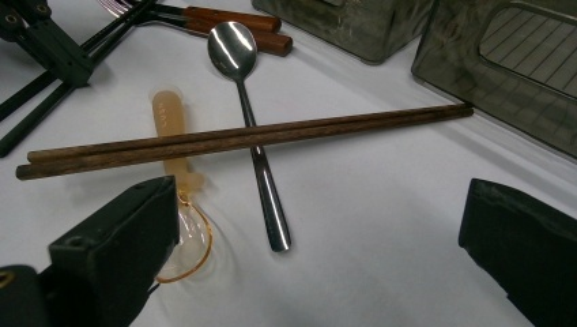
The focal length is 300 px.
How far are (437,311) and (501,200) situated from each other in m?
0.066

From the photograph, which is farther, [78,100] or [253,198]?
[78,100]

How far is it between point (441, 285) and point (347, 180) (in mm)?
63

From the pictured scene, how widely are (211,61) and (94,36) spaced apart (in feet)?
0.388

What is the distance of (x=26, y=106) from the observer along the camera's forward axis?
0.210 m

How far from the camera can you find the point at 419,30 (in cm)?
22.8

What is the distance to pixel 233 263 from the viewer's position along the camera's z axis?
134 millimetres

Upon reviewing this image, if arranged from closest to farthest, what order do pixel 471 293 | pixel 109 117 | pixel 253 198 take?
pixel 471 293 < pixel 253 198 < pixel 109 117

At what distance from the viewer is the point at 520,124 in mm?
168

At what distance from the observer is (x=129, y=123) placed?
19.4 cm

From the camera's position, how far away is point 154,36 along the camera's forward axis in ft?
0.850

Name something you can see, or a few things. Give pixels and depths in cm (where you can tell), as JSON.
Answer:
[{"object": "clear amber spoon", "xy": [193, 239]}, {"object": "steel spoon", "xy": [271, 210], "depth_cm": 14.7}]

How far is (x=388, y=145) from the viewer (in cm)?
17.0

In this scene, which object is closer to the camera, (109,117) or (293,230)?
(293,230)

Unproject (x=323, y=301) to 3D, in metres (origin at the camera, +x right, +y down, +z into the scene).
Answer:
(0.014, 0.057, 0.122)

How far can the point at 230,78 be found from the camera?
0.704ft

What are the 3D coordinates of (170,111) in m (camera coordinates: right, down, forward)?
(-0.073, -0.032, 0.182)

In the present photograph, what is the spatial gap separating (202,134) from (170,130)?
0.028m
